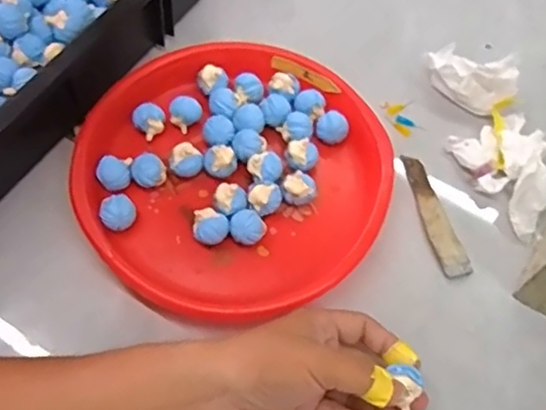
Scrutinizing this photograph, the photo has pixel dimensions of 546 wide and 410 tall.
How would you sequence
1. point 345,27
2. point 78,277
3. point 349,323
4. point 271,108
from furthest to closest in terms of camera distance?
point 345,27, point 271,108, point 78,277, point 349,323

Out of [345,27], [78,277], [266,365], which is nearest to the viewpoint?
[266,365]

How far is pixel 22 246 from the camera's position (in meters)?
0.512

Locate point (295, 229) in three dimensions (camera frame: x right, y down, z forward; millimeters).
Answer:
(19, 20, 518)

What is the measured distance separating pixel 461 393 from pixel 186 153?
0.282m

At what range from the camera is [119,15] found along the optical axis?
0.514m

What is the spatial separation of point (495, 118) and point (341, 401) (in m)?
0.294

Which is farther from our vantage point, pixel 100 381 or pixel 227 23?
pixel 227 23

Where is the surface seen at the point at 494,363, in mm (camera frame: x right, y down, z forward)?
(165, 118, 473)

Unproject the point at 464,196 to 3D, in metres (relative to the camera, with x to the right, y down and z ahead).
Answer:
(0.164, -0.007, 0.543)

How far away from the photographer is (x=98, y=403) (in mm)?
383

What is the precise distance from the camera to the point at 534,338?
484 mm

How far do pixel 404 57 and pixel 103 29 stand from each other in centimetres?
28.3

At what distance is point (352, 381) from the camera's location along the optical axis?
1.285ft

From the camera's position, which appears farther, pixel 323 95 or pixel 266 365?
pixel 323 95

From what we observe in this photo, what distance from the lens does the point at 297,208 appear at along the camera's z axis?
0.526 m

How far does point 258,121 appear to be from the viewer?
1.801 feet

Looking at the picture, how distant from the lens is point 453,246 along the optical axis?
515 millimetres

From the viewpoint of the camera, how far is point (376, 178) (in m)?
0.514

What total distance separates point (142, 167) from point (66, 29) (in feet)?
0.432

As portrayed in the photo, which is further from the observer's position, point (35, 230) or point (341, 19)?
point (341, 19)

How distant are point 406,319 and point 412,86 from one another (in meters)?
0.227

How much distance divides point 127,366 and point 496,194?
1.094 feet
